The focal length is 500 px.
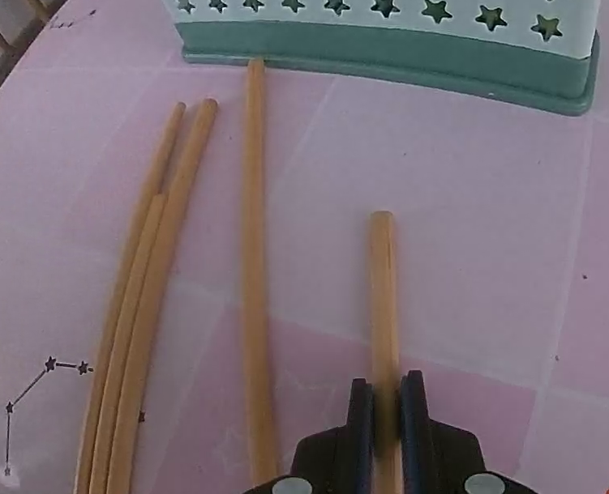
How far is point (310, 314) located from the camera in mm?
148

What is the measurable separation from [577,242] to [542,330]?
3.1 centimetres

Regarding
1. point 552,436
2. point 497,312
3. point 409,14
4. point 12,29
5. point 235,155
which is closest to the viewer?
point 552,436

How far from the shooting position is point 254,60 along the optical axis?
0.682 ft

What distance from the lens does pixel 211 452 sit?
5.37 inches

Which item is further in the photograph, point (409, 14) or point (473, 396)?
point (409, 14)

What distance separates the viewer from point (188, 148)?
19.5 cm

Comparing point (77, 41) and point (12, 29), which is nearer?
point (77, 41)

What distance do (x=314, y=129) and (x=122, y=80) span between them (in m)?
0.125

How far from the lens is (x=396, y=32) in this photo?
0.167 meters

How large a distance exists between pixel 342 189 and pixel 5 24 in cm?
186.6

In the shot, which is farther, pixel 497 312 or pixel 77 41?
pixel 77 41

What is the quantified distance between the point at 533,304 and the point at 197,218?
11.8 centimetres

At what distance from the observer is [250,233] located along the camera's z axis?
0.166 metres

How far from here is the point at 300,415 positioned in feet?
0.440

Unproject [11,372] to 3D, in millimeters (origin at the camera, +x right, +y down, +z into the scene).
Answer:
(-122, 48, 174)

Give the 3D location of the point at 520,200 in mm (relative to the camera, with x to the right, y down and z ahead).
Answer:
(67, -15, 146)

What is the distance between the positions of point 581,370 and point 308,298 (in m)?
0.083

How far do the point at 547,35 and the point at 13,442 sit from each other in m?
0.240

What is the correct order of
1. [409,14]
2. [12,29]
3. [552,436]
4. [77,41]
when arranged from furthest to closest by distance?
[12,29]
[77,41]
[409,14]
[552,436]

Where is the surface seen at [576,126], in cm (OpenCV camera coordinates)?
(9.4, -4.4, 15.3)

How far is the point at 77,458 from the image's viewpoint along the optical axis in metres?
0.148

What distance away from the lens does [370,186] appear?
164 millimetres
